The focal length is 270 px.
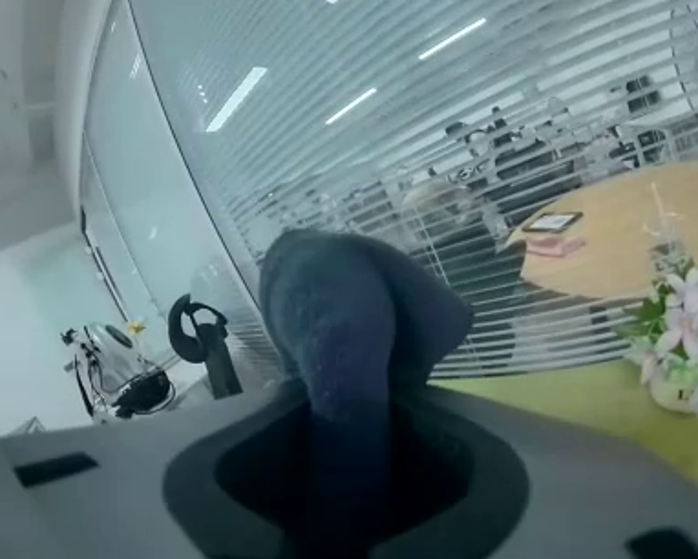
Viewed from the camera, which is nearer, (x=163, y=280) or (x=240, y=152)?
(x=240, y=152)

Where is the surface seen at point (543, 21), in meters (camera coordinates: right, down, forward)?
(0.235, -0.299, 0.200)

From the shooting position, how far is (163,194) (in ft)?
2.561

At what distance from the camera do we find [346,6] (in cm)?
29.7

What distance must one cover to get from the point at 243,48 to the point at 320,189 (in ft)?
1.083

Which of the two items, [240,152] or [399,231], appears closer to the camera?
[399,231]

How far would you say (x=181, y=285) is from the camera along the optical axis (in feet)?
3.276

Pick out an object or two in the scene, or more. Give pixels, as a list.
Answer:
- cloth [338, 327]

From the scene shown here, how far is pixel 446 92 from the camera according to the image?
30.8 centimetres

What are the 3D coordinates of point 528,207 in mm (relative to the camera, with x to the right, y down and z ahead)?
(250, -94, 332)

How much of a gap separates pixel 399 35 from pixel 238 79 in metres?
0.346

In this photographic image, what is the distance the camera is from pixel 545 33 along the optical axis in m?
0.208

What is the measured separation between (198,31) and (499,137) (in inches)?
26.68

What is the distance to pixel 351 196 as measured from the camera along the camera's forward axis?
47.2 centimetres

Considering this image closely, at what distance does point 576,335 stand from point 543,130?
1.052ft

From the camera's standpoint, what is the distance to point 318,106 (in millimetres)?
408

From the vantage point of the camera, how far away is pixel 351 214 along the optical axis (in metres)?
0.493

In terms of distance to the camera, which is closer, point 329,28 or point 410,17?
point 410,17
